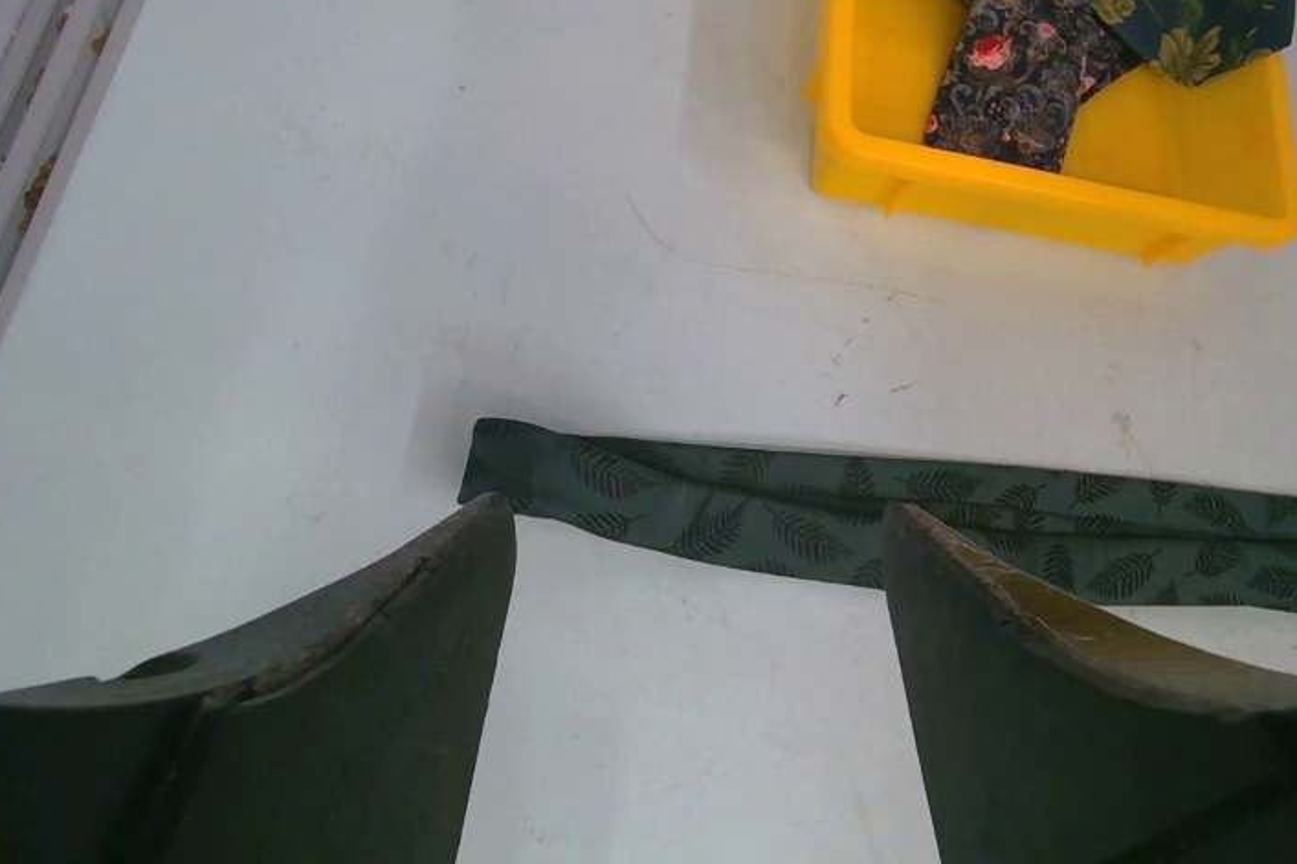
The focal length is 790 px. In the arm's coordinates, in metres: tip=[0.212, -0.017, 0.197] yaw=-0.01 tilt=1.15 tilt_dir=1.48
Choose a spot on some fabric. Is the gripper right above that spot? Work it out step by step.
Fabric: at (1132, 542)
Where the gripper would land: (610, 584)
Offset right in the picture ≈ 0.251 m
Offset up in the picture ≈ 0.022 m
Picture right, in the arm's axes = (cos(yaw), sin(yaw)) = (cos(-0.01), sin(-0.01)) = (1.000, -0.010)
Picture up, in the arm's axes = (-sin(yaw), cos(yaw)) = (0.010, 1.000)
Move = offset right × picture right + offset up × picture up = 0.251 × (1.000, -0.010) + 0.022 × (0.010, 1.000) = (0.251, 0.019) m
Target = tip + move = (0.212, -0.017) + (0.251, 0.019) = (0.463, 0.002) m
Distance to move = √(0.251² + 0.019²) = 0.252 m
Lined up (within 0.02 m)? 0.252 ≥ 0.02, so no
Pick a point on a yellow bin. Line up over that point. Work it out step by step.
Yellow bin: at (1121, 195)
Where the gripper would land: (610, 584)
Offset right in the picture ≈ 0.224 m
Offset up in the picture ≈ 0.173 m
Picture right, in the arm's axes = (cos(yaw), sin(yaw)) = (cos(-0.01), sin(-0.01)) = (1.000, -0.010)
Picture up, in the arm's axes = (-sin(yaw), cos(yaw)) = (0.010, 1.000)
Move = offset right × picture right + offset up × picture up = 0.224 × (1.000, -0.010) + 0.173 × (0.010, 1.000) = (0.226, 0.171) m
Target = tip + move = (0.212, -0.017) + (0.226, 0.171) = (0.438, 0.154) m
Distance to move = √(0.226² + 0.171²) = 0.283 m
Lined up before the move (within 0.02 m)? 0.283 ≥ 0.02, so no
